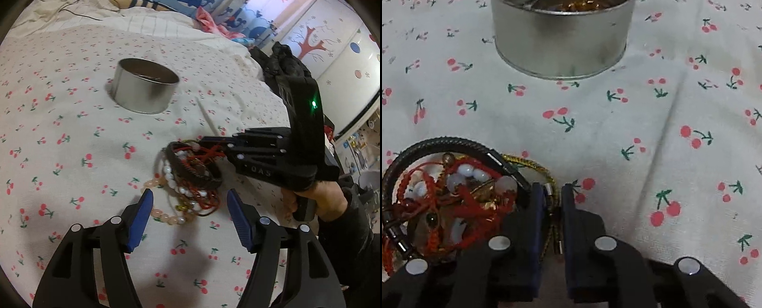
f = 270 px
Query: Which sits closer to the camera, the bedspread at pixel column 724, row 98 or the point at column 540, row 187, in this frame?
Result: the point at column 540, row 187
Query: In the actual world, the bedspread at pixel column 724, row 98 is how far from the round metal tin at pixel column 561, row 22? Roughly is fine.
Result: 102 mm
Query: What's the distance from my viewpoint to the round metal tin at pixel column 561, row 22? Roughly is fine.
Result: 127 mm
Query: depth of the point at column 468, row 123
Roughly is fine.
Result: 146 mm
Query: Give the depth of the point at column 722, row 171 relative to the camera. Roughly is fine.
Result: 116 mm
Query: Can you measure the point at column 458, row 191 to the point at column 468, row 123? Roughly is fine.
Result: 48 mm
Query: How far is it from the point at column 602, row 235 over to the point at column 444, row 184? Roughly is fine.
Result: 79 mm
